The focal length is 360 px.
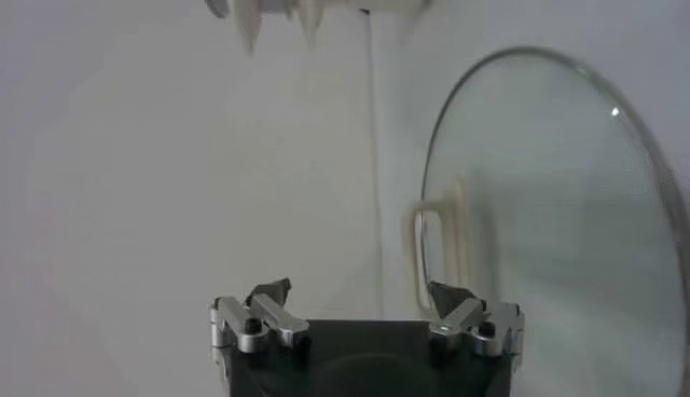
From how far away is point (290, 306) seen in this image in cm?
63.4

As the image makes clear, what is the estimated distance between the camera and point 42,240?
58.6 cm

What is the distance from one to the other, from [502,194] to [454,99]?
0.111 metres

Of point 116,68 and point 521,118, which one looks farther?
point 116,68

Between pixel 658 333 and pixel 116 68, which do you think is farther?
pixel 116 68

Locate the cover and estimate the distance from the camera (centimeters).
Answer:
[562,217], 21.3 centimeters

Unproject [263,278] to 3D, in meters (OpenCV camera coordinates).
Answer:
(-0.147, 0.139, 0.627)

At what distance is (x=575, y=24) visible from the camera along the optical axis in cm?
19.5

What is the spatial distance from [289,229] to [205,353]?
26.5 centimetres

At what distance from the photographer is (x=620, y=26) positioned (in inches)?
6.71

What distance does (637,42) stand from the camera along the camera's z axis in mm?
163

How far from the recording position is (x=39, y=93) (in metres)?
0.578

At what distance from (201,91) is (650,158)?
61.0 cm

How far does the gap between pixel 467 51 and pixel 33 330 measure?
774 millimetres

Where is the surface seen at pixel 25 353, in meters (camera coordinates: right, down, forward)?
(-0.540, 0.257, 0.591)

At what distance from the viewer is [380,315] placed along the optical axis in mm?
653

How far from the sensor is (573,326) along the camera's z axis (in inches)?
8.31

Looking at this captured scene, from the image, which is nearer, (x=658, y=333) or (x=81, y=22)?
(x=658, y=333)
